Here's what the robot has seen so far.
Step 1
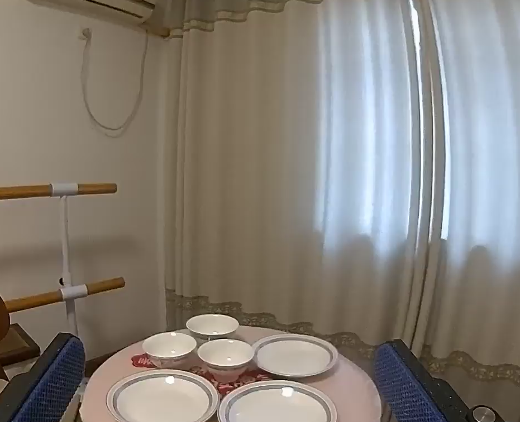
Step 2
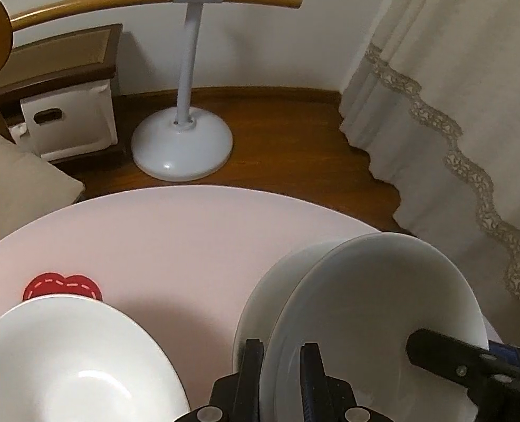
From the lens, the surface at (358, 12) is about 4 feet away.
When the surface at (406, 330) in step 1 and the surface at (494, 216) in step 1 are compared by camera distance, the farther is the surface at (406, 330) in step 1.
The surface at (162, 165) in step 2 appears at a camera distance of 4 feet.
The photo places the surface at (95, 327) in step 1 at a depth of 7 feet.
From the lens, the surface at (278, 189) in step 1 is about 6 feet away.
